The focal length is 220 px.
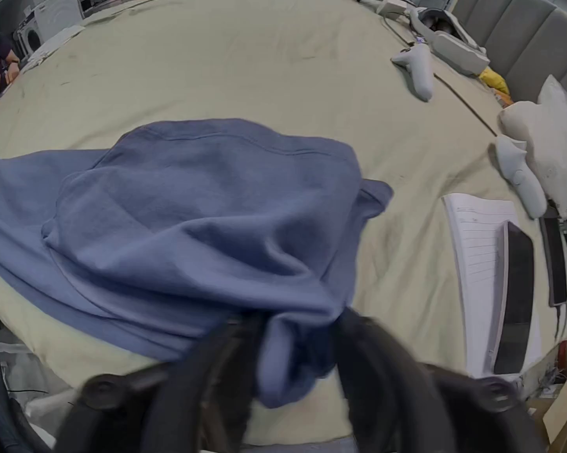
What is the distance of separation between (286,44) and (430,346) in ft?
1.272

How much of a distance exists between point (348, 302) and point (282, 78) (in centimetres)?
23.4

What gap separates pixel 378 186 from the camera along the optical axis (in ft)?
0.543

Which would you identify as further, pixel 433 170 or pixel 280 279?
pixel 433 170

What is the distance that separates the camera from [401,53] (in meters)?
0.247

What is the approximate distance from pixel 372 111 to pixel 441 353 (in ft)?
0.794

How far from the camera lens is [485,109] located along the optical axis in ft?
0.837

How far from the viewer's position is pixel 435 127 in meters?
0.211

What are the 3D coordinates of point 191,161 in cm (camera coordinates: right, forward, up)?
(-6.1, 13.4, 4.1)

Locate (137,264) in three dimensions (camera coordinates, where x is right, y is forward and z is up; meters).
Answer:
(-0.077, 0.101, -0.021)

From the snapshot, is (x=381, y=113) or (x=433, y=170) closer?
(x=433, y=170)

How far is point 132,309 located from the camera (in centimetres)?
10.7

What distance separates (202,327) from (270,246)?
60 mm

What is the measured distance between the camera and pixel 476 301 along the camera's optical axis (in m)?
0.138

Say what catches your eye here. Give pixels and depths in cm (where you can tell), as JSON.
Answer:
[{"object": "shirt", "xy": [191, 217]}, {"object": "notebook", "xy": [476, 269], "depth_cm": 14.9}]

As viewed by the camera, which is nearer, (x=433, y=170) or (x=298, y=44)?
(x=433, y=170)

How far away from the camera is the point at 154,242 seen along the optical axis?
0.347ft

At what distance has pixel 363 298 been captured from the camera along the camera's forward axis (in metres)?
0.138
